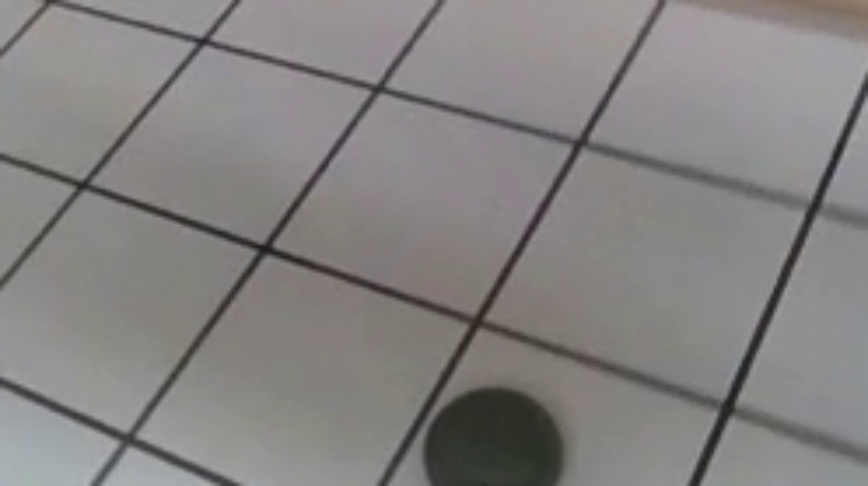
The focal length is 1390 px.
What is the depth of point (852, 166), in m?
0.555
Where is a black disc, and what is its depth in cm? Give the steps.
Position in the image: (491, 445)
Edge pixels: (425, 454), (561, 454)
Span in the image = 561 - 425 = 136 px
Actual span ≈ 4.7 cm
Depth = focal length × actual span / span in the image = 1390 × 4.7 / 136 = 48.0 cm
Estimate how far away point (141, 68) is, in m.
0.676
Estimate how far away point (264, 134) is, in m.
0.630
